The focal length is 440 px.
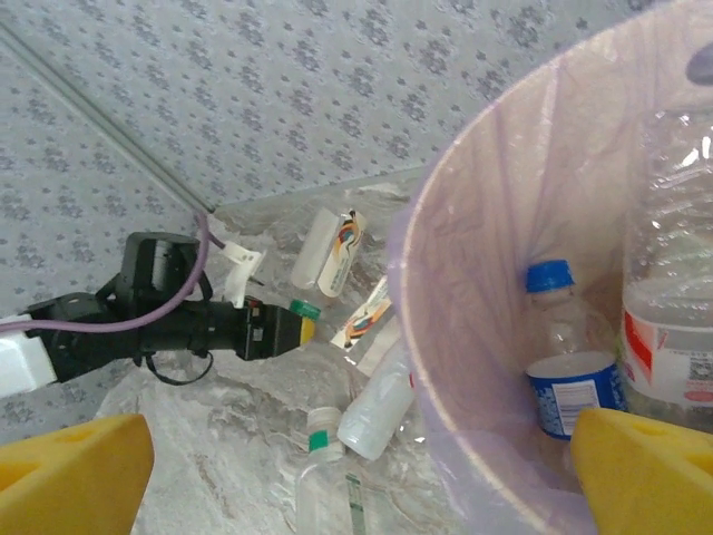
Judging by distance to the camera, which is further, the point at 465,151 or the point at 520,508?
the point at 465,151

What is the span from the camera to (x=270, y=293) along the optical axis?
2.391 feet

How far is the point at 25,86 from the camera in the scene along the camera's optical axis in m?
0.765

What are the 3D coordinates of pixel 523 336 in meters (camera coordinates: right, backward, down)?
(0.111, -0.291, 0.046)

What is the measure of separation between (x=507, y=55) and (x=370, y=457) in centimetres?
50.2

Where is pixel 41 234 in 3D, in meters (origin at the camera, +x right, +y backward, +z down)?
(-0.570, -0.776, -0.060)

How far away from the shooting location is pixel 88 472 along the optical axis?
7.1 cm

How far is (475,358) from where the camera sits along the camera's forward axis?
228mm

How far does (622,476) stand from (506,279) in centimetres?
20.9

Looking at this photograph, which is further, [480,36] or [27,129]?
[27,129]

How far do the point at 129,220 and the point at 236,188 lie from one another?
0.757 feet

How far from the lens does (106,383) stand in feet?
2.806

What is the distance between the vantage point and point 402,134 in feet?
2.289

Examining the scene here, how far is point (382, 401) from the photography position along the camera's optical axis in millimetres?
444

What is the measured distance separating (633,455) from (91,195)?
978 mm

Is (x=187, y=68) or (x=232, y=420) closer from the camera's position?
(x=232, y=420)

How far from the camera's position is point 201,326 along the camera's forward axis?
468 millimetres
